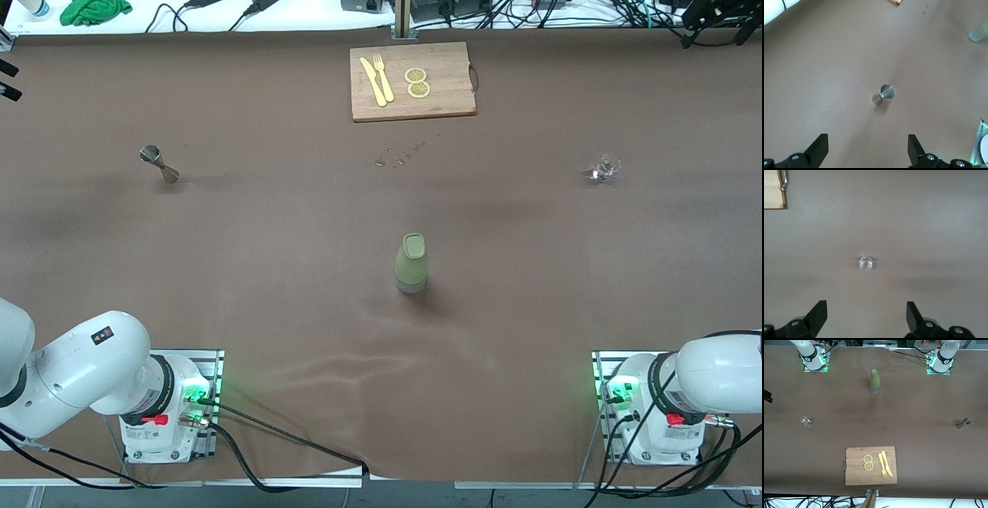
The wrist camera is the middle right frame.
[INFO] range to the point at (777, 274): 555 mm
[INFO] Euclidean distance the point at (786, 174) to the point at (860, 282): 481 mm
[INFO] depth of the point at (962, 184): 493 mm
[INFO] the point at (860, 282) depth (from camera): 559 mm
